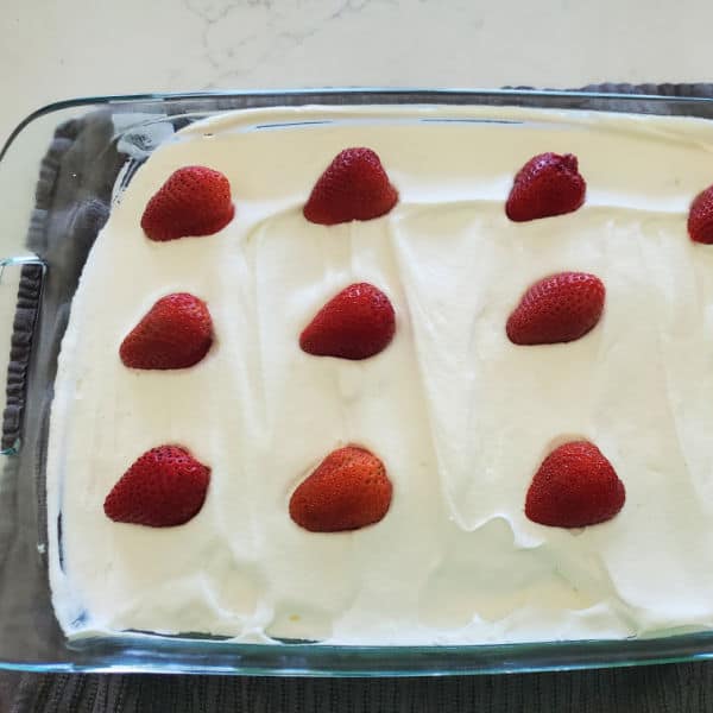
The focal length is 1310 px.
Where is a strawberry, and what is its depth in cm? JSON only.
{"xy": [159, 490], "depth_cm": 49.4}
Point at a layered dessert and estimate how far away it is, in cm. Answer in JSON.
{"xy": [456, 386], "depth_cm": 50.4}
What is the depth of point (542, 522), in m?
0.496
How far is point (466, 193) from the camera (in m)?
0.523
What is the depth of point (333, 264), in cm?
51.7
